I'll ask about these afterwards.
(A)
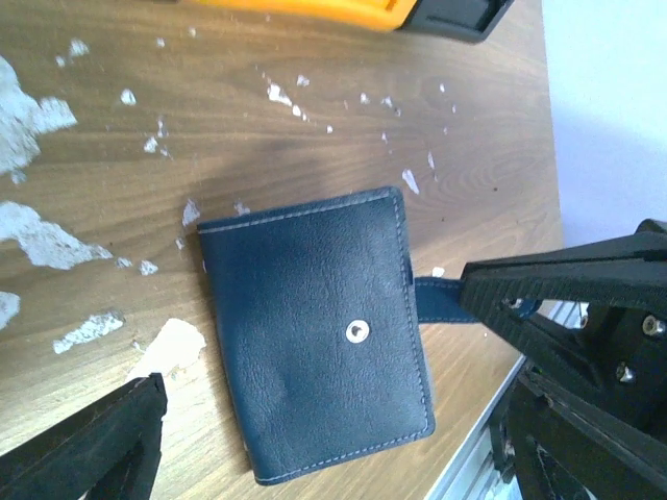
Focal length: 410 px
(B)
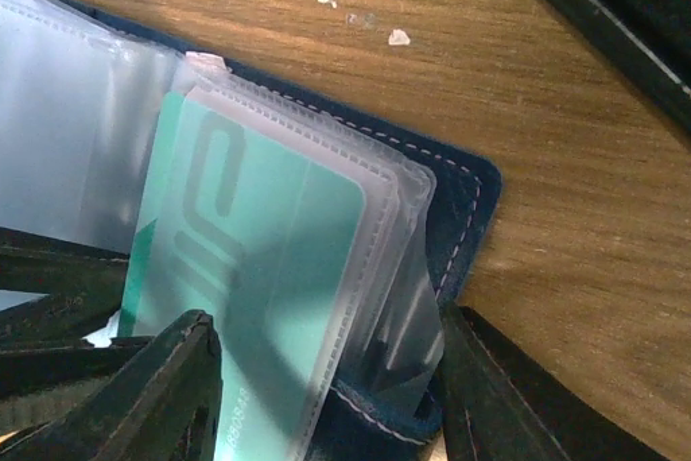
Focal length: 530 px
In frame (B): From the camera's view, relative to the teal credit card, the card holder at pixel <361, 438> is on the right.
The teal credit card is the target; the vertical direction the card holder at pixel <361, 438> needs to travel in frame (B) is up.
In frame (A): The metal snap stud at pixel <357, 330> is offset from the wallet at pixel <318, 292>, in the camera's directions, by 1.5 cm right, 1.5 cm down and 0.5 cm forward.
